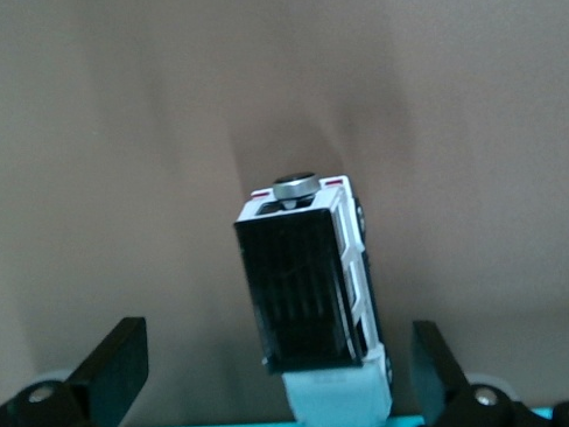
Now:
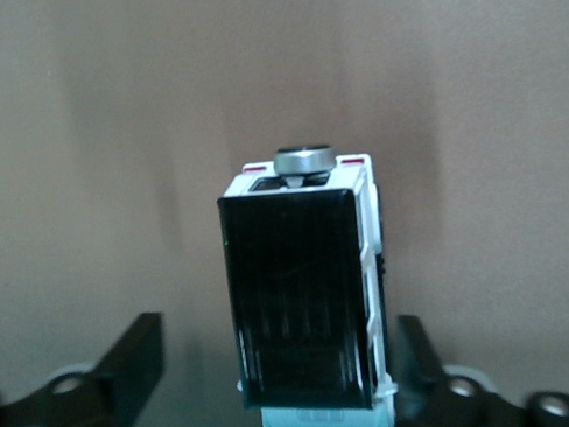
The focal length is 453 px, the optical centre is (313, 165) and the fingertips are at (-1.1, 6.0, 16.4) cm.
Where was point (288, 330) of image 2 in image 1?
[293, 314]
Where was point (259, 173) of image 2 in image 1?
[263, 198]
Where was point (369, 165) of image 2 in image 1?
[346, 183]
